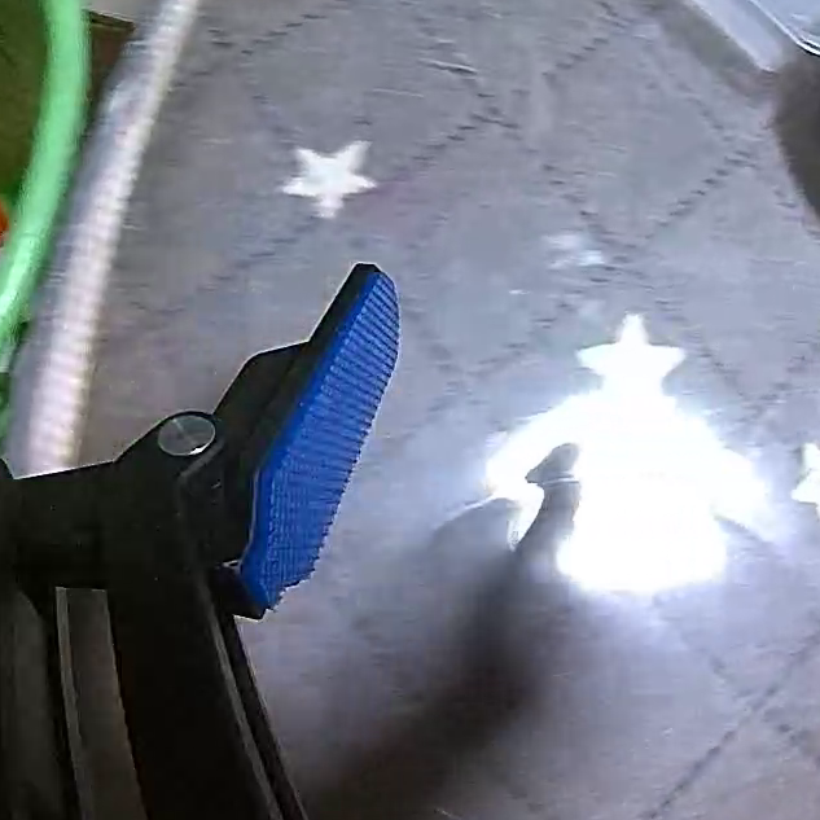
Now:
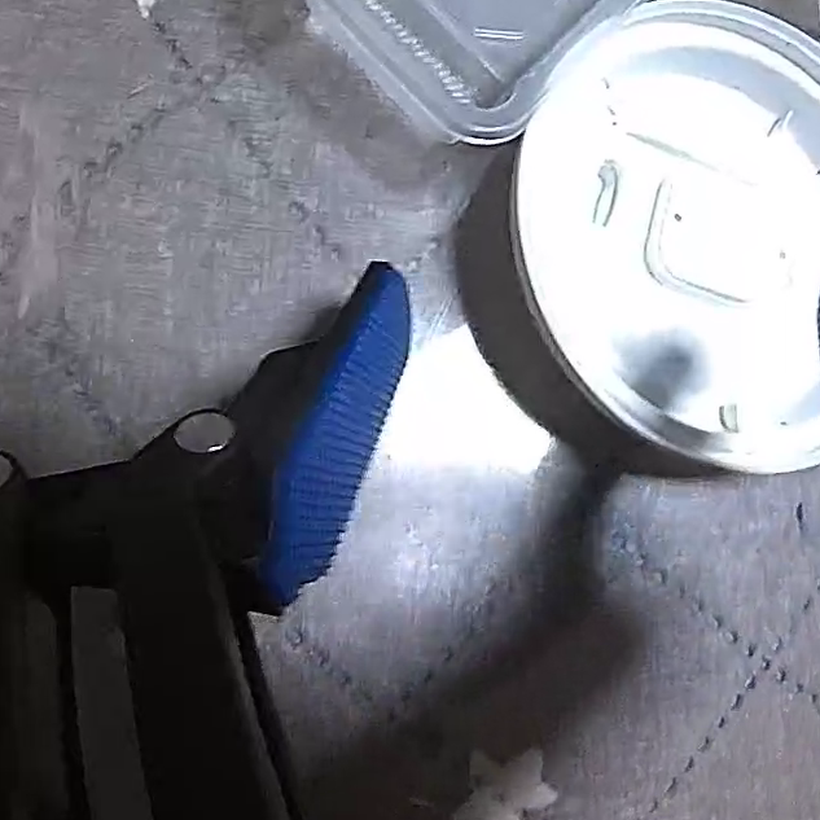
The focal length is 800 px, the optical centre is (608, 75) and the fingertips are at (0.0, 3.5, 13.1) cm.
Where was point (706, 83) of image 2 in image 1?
out of view
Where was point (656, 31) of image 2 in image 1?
out of view
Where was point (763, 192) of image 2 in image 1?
out of view
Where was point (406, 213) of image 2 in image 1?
[753, 108]
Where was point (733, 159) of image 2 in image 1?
out of view
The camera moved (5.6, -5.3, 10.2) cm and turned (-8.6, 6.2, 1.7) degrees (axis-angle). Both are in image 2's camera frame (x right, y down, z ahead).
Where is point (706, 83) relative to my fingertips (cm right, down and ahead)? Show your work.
Match in image 1: out of view, so can't triangulate
Depth by eye ~ 17.1 cm
Right of the camera = (x - centre x) * depth / focal length = (706 - 608) * 17.1 / 800 = 2.1 cm
Down from the camera = (y - centre y) * depth / focal length = (83 - 75) * 17.1 / 800 = 0.2 cm
Offset = (right, down, depth) - fingertips = (2.1, 0.2, 17.1) - (0.0, 3.5, 13.1) = (2.1, -3.3, 4.0) cm
Would the fingertips close on that exact spot? no
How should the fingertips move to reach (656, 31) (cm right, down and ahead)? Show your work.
Match in image 1: out of view, so can't triangulate
Depth by eye ~ 16.2 cm
Right of the camera = (x - centre x) * depth / focal length = (656 - 608) * 16.2 / 800 = 1.0 cm
Down from the camera = (y - centre y) * depth / focal length = (31 - 75) * 16.2 / 800 = -0.9 cm
Offset = (right, down, depth) - fingertips = (1.0, -0.9, 16.2) - (0.0, 3.5, 13.1) = (1.0, -4.4, 3.1) cm
Would the fingertips close on that exact spot? no
